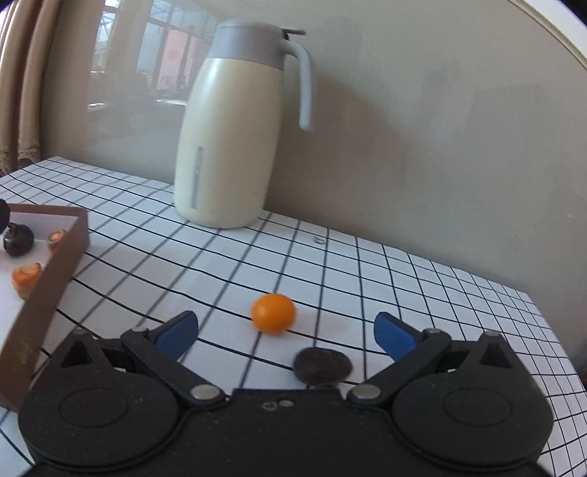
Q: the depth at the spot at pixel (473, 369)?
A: 2.3 in
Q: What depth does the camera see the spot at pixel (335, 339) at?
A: 9.3 in
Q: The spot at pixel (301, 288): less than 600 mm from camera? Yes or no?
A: yes
